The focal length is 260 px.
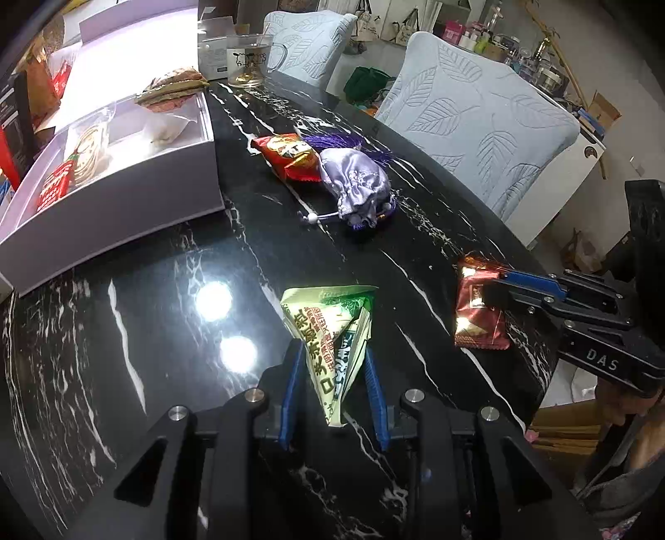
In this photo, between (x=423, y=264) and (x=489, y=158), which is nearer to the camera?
(x=423, y=264)

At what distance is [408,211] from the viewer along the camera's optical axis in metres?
0.21

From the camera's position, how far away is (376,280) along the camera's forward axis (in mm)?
163

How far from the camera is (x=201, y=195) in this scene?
153 millimetres

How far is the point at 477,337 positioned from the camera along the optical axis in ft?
0.48

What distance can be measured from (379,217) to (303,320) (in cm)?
10.0

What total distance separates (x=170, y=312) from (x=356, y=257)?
0.12 meters

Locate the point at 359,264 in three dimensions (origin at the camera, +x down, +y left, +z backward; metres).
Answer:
(-0.011, -0.019, -0.168)

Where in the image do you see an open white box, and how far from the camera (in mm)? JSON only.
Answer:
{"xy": [124, 186], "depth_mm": 111}

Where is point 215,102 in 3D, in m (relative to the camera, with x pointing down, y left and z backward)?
(-0.275, 0.178, -0.293)

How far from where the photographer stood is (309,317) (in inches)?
4.81

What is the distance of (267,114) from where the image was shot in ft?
0.92

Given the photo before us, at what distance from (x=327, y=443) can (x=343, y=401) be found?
24 mm

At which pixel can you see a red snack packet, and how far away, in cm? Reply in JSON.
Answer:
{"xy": [287, 155], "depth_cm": 17.9}

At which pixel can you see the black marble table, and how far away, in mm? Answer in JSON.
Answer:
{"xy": [166, 332], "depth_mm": 118}

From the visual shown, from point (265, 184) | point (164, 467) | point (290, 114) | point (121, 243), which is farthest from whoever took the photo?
point (290, 114)

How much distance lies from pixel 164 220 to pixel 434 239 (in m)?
0.21

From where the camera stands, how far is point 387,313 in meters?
0.15

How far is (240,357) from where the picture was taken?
12.1 centimetres

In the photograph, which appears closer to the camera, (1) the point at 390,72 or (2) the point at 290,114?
(2) the point at 290,114

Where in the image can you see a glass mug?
[249, 57]

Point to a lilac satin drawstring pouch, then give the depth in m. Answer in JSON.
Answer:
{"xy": [353, 186], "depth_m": 0.160}
